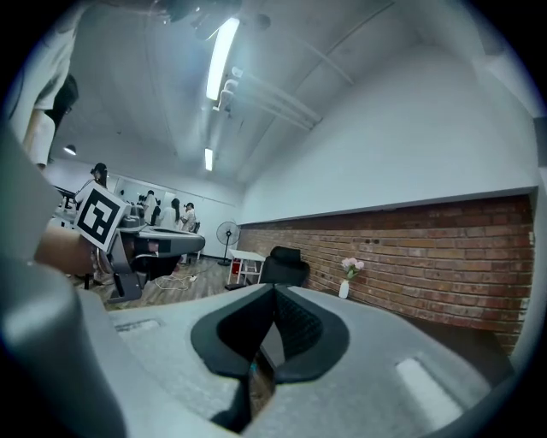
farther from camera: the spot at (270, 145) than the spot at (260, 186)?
no
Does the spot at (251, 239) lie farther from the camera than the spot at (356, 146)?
yes
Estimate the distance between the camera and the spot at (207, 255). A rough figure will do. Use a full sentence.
The z-distance from the camera to the spot at (207, 255) is 13 feet.
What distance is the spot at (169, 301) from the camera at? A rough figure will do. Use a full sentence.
The distance between the lens and the spot at (169, 301) is 4 feet.
